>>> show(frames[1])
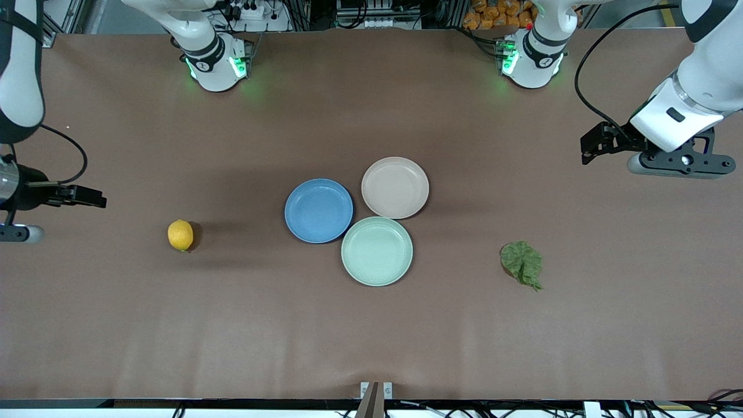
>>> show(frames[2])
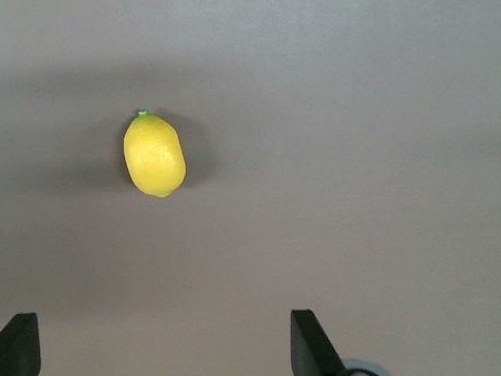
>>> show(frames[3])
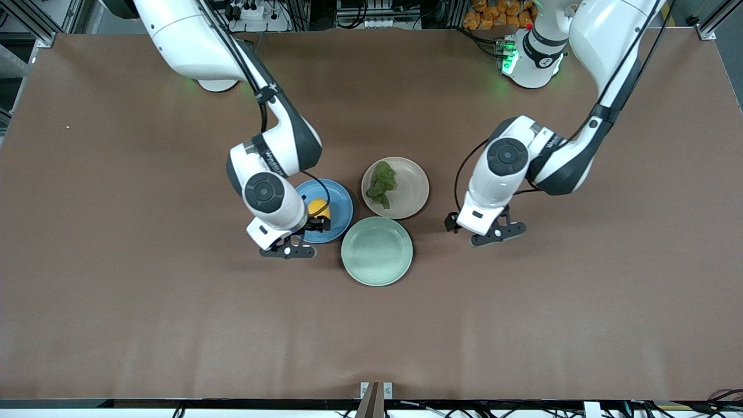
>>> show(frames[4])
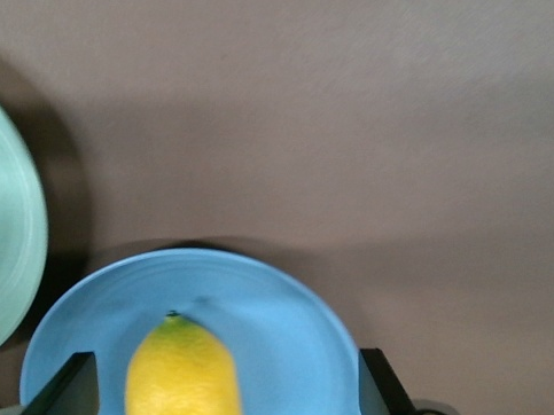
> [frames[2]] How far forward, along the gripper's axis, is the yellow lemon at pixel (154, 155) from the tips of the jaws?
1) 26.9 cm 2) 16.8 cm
1
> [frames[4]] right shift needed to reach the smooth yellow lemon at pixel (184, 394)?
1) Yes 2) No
2
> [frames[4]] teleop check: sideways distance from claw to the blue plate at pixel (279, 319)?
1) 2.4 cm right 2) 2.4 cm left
1
